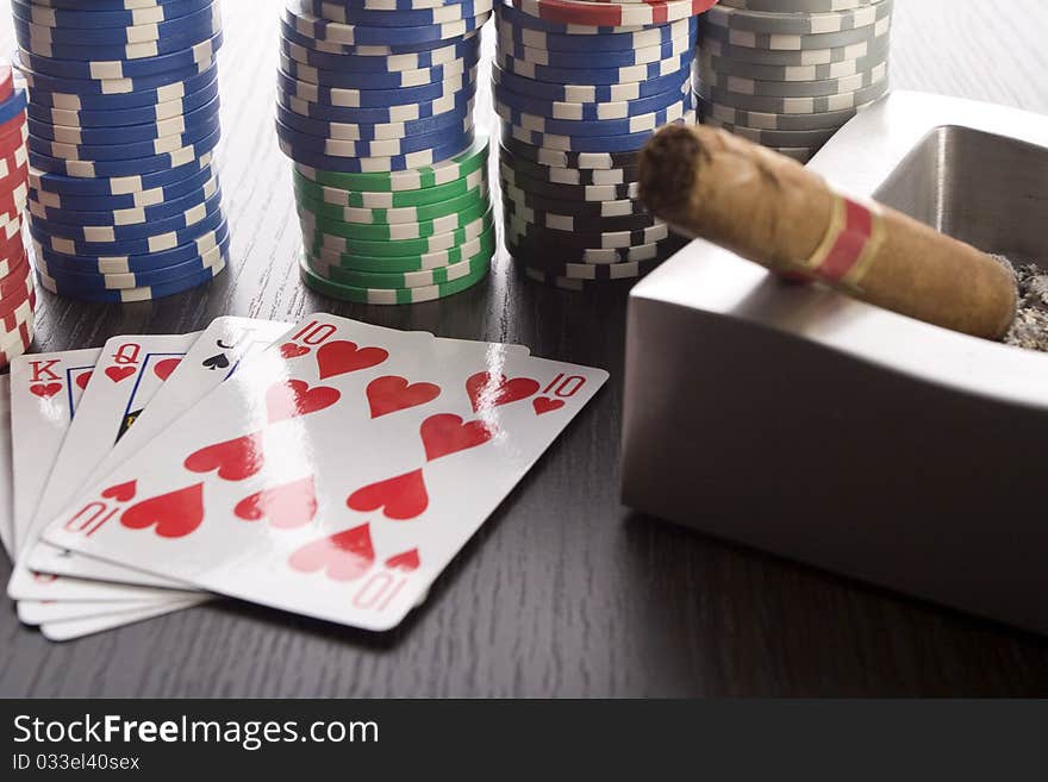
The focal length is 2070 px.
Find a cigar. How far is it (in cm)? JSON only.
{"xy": [821, 232], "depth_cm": 34.1}
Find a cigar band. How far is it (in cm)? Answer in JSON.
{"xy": [848, 243], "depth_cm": 34.5}
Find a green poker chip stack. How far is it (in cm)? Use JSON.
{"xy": [398, 230], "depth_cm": 44.5}
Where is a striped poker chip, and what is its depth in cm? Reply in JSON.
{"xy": [123, 66], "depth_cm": 42.6}
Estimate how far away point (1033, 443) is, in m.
0.331
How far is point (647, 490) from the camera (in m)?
0.372
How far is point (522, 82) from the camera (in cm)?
43.8
